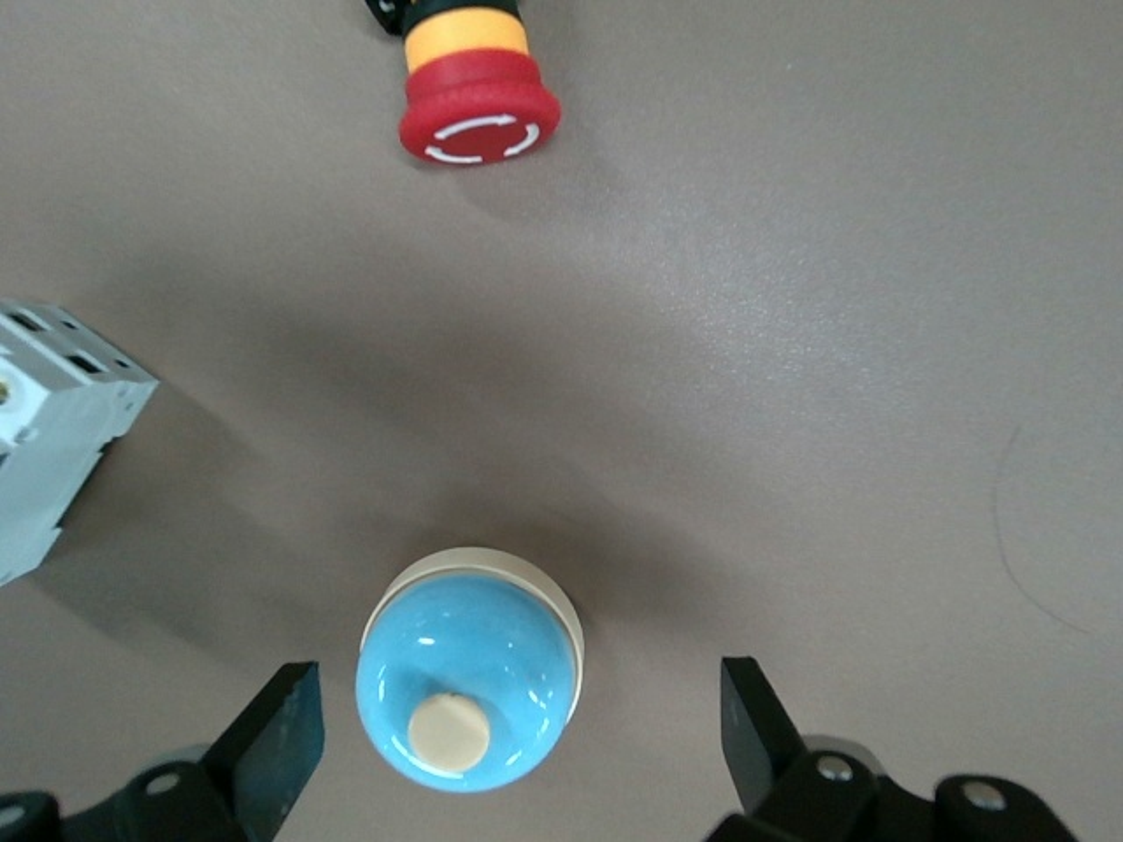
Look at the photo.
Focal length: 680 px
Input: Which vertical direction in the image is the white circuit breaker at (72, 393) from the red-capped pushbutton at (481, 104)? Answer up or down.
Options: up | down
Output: down
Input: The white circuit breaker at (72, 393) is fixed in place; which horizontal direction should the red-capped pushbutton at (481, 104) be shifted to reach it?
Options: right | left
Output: left
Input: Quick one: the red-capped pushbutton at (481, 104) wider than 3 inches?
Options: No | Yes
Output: No
